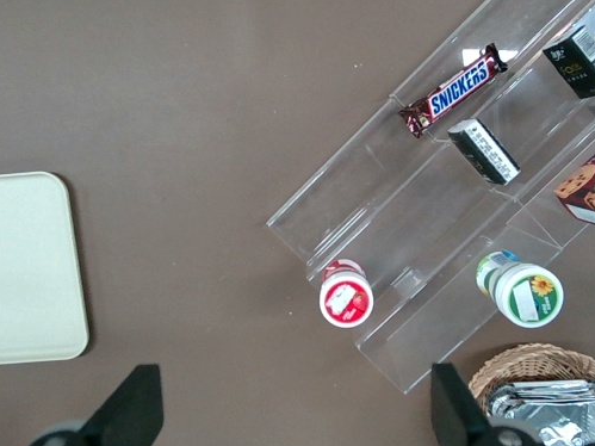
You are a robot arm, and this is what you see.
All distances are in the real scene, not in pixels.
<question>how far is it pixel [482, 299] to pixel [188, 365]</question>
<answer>approximately 39.8 centimetres</answer>
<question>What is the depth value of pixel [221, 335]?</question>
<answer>approximately 65.9 centimetres</answer>
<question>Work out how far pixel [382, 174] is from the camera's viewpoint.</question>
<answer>approximately 61.1 centimetres</answer>
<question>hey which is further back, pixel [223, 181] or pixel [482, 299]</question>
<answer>pixel [223, 181]</answer>
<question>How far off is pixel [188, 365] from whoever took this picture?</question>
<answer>approximately 66.8 centimetres</answer>
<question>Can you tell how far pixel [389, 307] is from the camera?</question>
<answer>approximately 59.0 centimetres</answer>
